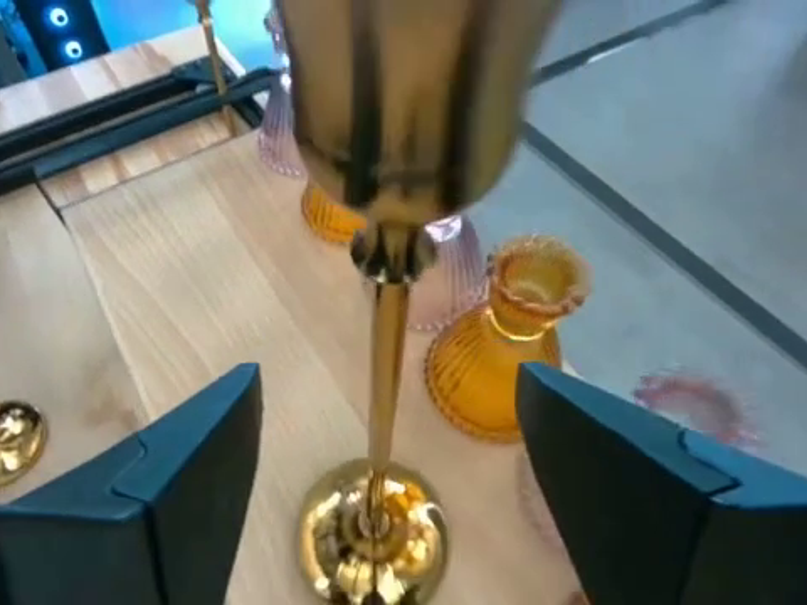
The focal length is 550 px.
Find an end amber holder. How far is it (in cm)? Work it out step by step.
Position in the image: (500, 336)
Endpoints: (469, 311), (560, 364)
Apparent size = √((560 − 469)² + (364 − 311)²) = 105 px
Real size ≈ 4.8 cm
Distance = focal length × real size / apparent size = 550 × 4.8 / 105 = 25.1 cm
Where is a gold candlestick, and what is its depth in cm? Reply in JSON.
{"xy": [0, 442], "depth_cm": 40.0}
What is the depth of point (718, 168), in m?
1.74
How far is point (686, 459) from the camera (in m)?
0.07
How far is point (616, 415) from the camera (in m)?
0.08
